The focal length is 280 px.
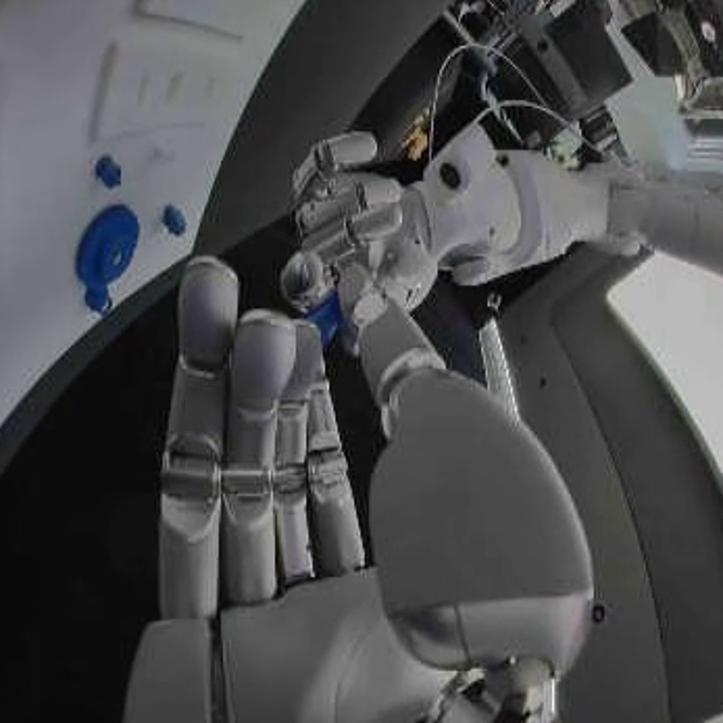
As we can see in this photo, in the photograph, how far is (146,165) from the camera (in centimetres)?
16.7

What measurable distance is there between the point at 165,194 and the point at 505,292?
3.05 m

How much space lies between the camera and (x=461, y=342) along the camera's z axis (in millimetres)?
2398

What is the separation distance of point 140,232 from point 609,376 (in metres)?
2.18

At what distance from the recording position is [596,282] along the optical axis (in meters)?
1.82

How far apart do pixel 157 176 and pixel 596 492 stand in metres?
1.92

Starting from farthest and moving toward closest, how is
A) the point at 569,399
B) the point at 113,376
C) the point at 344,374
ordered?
the point at 569,399, the point at 344,374, the point at 113,376

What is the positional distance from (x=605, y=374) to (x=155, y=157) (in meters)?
2.18

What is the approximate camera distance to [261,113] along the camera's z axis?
0.27m

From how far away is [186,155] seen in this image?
20.5 cm

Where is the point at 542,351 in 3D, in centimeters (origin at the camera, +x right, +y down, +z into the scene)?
(148.9, -10.8, 204.9)

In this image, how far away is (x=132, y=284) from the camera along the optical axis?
0.24 metres

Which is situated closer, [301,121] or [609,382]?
[301,121]

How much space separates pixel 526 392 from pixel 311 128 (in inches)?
85.73

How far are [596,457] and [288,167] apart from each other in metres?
1.85

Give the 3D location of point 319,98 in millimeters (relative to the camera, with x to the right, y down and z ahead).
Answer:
(-61, -317, 359)

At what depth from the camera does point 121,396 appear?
524 mm

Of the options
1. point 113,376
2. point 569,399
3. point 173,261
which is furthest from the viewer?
point 569,399

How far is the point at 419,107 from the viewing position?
1.10 metres

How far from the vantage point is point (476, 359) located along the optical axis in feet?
8.31

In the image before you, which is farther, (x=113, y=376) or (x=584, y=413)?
(x=584, y=413)

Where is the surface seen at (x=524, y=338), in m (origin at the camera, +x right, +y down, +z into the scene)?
(1.468, -0.201, 2.316)

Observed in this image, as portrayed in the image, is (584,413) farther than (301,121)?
Yes
